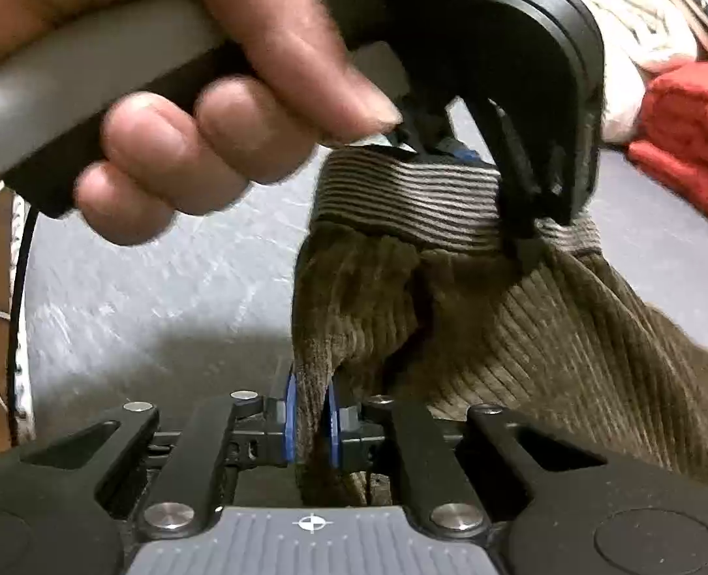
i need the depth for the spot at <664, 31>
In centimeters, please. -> Roughly 72.4 centimeters.
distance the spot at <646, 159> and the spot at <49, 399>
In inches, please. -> Roughly 38.7 inches.
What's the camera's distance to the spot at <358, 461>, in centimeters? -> Roughly 9.7 centimeters.
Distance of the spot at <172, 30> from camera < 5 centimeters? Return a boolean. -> False
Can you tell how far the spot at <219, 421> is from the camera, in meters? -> Roughly 0.087 meters.
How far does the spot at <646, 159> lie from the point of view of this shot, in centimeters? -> Roughly 80.3 centimeters.
